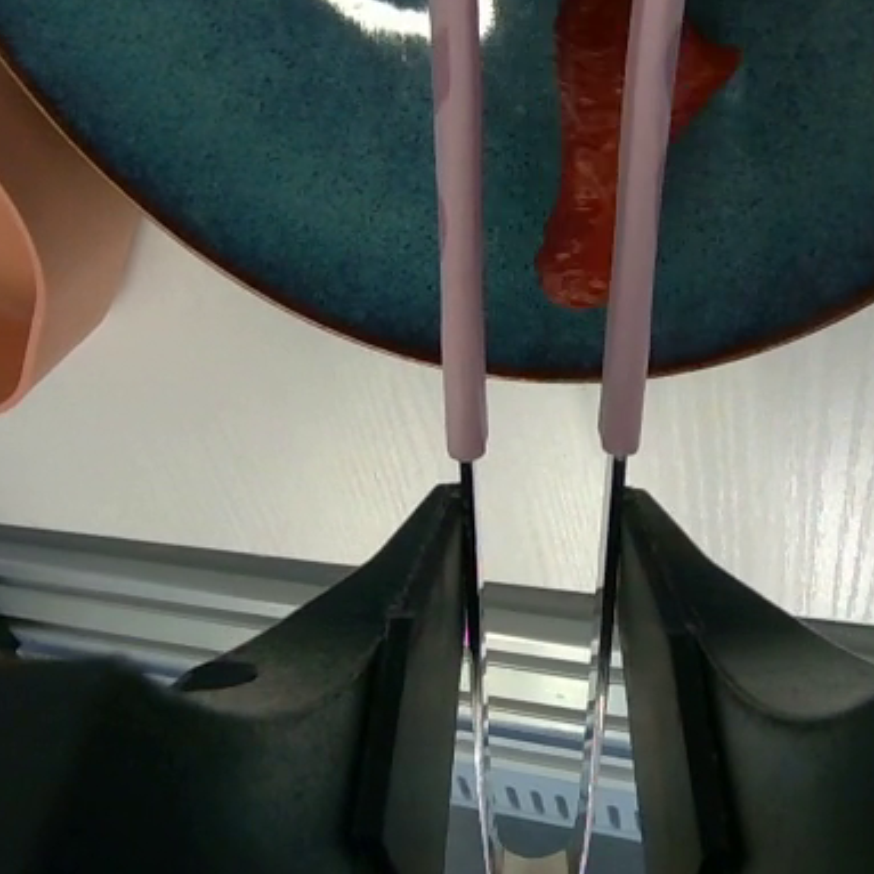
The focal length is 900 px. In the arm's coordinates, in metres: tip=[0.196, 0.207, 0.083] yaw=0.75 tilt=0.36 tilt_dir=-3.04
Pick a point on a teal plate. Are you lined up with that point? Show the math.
Teal plate: at (156, 62)
Where the gripper would land: (609, 352)
Offset right in the picture ≈ -0.097 m
Offset up in the picture ≈ 0.050 m
Picture right, in the arm's axes = (cos(yaw), sin(yaw)) = (cos(0.75), sin(0.75)) = (0.732, 0.682)
Picture up, in the arm's axes = (-sin(yaw), cos(yaw)) = (-0.682, 0.732)
Move = offset right · picture right + offset up · picture up = -0.097 · (0.732, 0.682) + 0.050 · (-0.682, 0.732) = (-0.105, -0.030) m
Target = tip + move = (0.196, 0.207) + (-0.105, -0.030) = (0.091, 0.177) m
Distance to move = √((-0.105)² + (-0.030)²) = 0.109 m
Lined up (within 0.02 m)? 0.109 ≥ 0.02, so no
